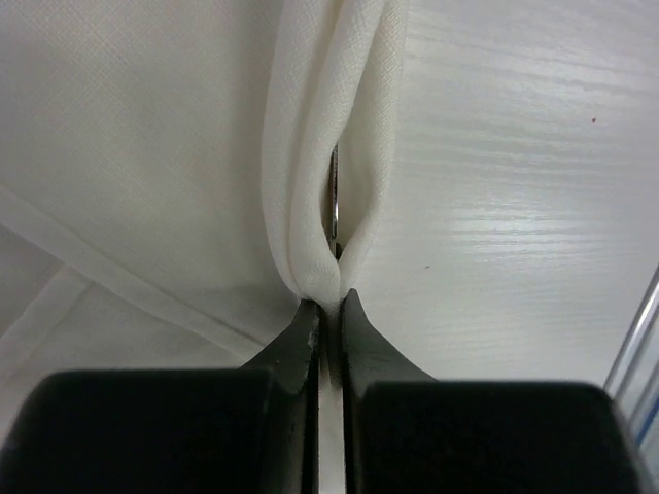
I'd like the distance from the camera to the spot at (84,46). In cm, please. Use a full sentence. From the lens, the spot at (84,46) is about 10.1 cm away.
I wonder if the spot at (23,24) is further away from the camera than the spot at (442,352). No.
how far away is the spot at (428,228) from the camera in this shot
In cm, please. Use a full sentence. The camera sees the spot at (428,228) at a depth of 16.2 cm.
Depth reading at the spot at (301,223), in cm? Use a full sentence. Relative to the camera, the spot at (301,223) sits at a depth of 12.4 cm.
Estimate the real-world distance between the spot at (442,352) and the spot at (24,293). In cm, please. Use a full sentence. In the real scene, the spot at (442,352) and the spot at (24,293) are separated by 16.4 cm, point to point.
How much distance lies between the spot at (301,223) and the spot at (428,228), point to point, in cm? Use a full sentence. The segment joining the spot at (301,223) and the spot at (428,228) has a length of 6.1 cm.
